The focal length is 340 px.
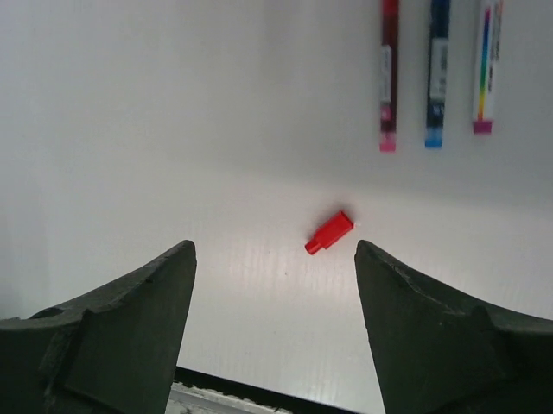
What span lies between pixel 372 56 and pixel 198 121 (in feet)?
0.395

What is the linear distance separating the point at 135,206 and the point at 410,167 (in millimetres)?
201

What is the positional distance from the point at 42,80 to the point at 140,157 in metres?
0.102

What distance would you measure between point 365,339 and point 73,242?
24.9 cm

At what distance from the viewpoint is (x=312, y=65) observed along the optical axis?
0.678 feet

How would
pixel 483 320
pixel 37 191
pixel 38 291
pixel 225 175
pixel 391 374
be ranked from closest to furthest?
pixel 483 320
pixel 391 374
pixel 225 175
pixel 37 191
pixel 38 291

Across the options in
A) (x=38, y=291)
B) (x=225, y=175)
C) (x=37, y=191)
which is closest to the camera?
(x=225, y=175)

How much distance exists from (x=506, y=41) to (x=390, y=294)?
0.163 metres

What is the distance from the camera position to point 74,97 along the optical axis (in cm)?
25.6

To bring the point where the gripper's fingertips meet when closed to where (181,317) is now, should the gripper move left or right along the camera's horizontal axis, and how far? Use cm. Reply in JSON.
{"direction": "left", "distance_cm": 3.4}

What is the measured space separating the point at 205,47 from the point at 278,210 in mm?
118

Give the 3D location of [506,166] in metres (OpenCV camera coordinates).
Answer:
(0.129, -0.023, 0.190)

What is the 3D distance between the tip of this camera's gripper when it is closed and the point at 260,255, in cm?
9.5

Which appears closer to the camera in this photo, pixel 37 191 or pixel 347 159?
pixel 347 159

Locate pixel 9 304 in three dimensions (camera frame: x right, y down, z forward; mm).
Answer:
(-260, 94, 321)

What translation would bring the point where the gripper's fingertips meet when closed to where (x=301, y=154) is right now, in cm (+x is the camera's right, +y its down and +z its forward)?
(1.7, -5.1, 7.0)

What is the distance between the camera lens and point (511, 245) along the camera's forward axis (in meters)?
0.198

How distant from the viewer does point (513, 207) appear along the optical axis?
0.193m

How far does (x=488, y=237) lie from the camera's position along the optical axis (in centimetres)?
20.0

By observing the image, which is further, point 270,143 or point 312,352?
point 312,352

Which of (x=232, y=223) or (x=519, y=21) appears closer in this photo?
(x=519, y=21)

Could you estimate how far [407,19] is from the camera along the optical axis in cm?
18.8

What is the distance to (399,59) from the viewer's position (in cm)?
19.3

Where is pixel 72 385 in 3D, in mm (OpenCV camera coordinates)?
(-38, 33, 61)

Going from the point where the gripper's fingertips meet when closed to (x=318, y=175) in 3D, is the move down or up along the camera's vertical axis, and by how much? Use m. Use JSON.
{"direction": "up", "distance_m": 0.037}

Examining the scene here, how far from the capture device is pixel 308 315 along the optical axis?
9.50 inches

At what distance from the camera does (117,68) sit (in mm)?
241
